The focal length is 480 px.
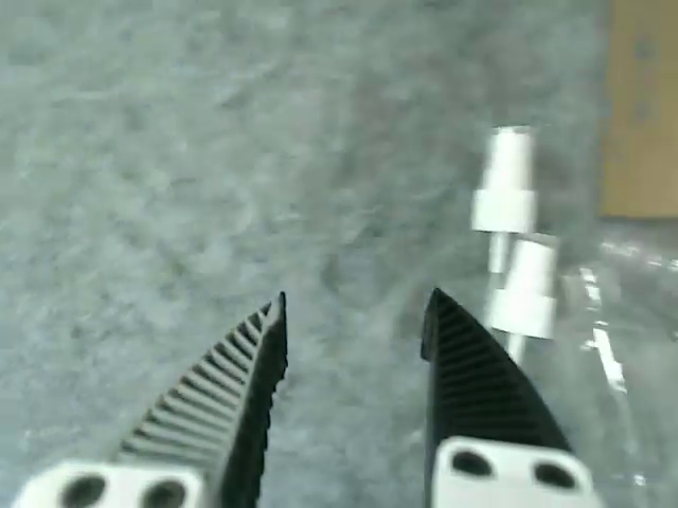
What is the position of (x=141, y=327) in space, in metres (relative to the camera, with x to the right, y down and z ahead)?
(-0.083, 0.030, 0.202)

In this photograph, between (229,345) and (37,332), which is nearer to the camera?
(229,345)

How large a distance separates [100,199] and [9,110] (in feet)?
0.181

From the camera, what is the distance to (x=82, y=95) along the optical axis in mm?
202

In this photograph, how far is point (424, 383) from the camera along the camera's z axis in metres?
0.203

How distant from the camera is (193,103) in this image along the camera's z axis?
201mm

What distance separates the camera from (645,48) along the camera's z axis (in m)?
0.172

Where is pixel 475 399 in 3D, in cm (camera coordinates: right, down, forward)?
(2.7, 2.8, 9.3)

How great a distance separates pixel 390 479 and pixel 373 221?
0.111 meters

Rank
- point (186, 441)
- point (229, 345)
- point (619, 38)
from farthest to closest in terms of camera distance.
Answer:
point (619, 38), point (229, 345), point (186, 441)

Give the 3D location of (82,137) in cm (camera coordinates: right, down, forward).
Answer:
(-10.8, -5.0, 20.2)

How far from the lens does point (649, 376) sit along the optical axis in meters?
0.202

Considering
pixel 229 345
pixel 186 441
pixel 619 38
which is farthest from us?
pixel 619 38

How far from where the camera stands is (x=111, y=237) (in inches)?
7.94

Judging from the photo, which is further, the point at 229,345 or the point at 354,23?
the point at 354,23

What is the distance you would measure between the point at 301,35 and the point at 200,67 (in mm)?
44

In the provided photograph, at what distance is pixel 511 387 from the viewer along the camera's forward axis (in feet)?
0.314

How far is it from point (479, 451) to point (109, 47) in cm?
21.0

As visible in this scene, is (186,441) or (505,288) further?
(505,288)

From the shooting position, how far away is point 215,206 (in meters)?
0.200

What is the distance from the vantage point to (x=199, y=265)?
0.201 m

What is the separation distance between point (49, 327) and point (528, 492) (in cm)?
20.1

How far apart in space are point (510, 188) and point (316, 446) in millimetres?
132
